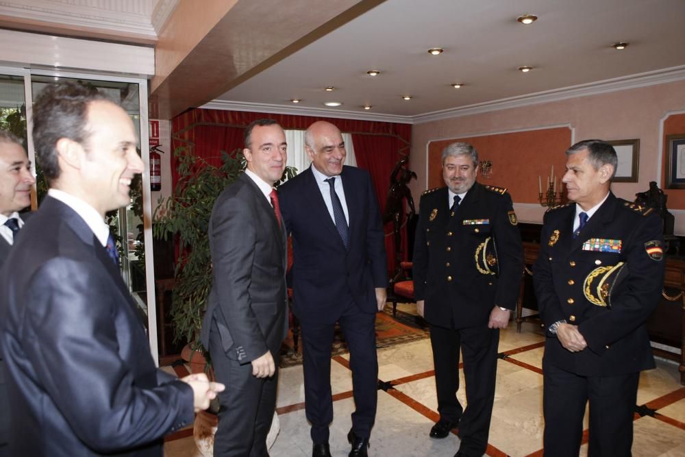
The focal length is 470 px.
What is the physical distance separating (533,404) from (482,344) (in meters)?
1.24

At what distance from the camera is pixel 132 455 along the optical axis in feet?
3.45

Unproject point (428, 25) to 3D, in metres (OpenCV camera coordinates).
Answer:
(0.57, -1.35, 3.14)

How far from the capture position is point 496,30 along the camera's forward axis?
326cm

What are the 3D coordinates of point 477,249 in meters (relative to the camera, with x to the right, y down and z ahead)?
(0.72, 0.11, 2.51)

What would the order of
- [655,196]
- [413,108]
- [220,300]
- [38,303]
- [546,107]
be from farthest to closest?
1. [413,108]
2. [546,107]
3. [655,196]
4. [220,300]
5. [38,303]

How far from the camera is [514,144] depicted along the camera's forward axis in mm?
6234

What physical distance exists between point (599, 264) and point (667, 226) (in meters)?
3.15

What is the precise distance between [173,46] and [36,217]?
2.37m

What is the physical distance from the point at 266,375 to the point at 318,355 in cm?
66

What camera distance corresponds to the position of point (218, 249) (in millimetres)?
1812

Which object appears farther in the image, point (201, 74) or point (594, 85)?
point (594, 85)

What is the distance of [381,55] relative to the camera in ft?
12.8

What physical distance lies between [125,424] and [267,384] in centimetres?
120

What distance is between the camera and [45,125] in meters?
0.96

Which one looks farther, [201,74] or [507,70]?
[507,70]

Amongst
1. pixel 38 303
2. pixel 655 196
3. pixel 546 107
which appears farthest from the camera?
pixel 546 107

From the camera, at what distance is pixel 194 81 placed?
3477mm

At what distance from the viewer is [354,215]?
2.49 meters

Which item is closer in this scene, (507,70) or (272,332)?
(272,332)

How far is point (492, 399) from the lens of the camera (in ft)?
8.14

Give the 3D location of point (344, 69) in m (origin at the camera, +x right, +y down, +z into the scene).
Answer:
(0.02, -1.48, 4.39)

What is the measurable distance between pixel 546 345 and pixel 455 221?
0.78 meters
